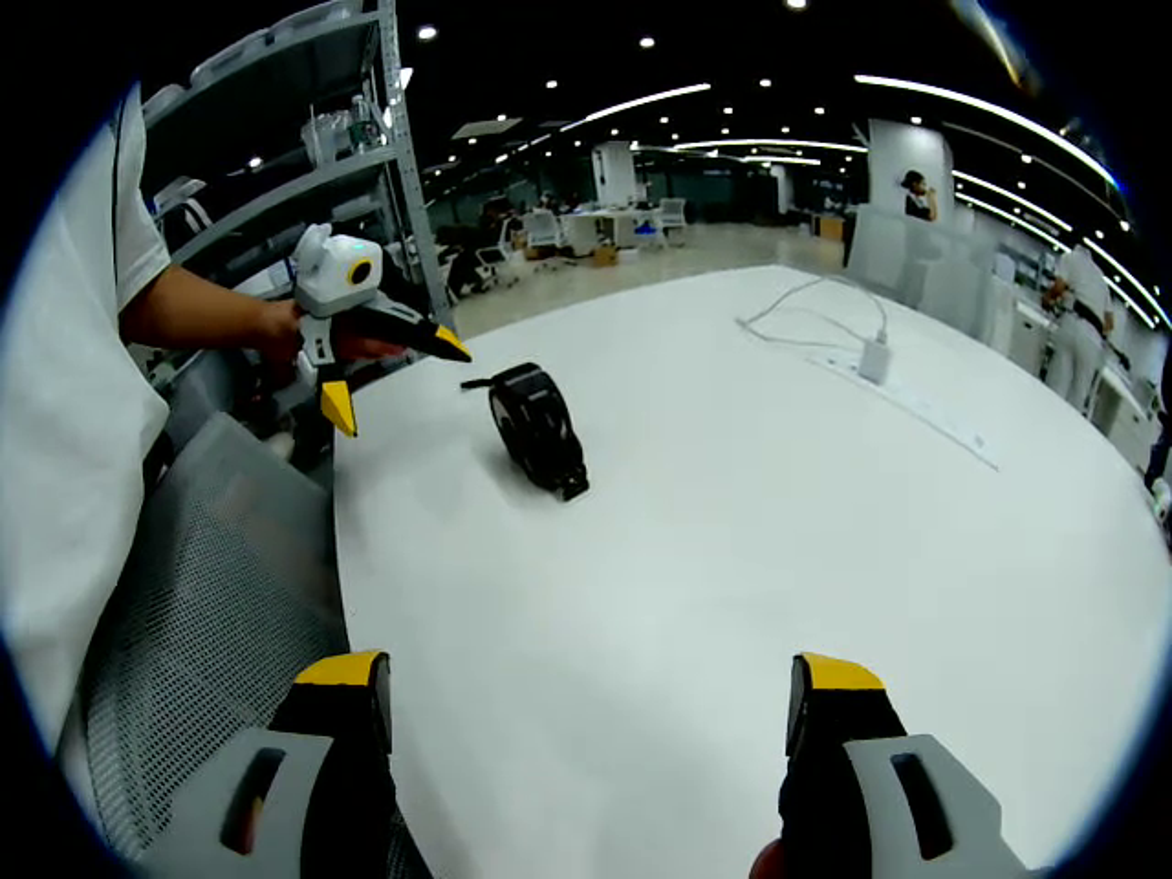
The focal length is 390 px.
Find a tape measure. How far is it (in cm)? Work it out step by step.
Pixel: (526, 403)
Edges: (500, 374), (582, 491)
Span in the image = √((582 − 500)² + (491 − 374)²) = 143 px
Real span ≈ 10.9 cm
Depth = focal length × real span ÷ span in the image = 390 × 10.9 ÷ 143 = 29.7 cm
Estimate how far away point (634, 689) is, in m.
0.180
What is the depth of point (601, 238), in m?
3.679
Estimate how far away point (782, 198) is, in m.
4.207
